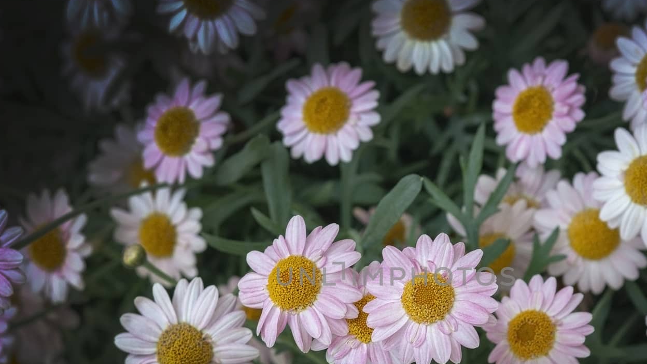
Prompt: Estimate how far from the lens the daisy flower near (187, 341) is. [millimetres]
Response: 307 mm

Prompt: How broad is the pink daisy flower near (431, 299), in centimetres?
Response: 3.6 cm

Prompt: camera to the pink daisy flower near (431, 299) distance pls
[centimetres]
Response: 28.8 cm

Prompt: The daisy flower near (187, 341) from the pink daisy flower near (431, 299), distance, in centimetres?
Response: 7.2 cm

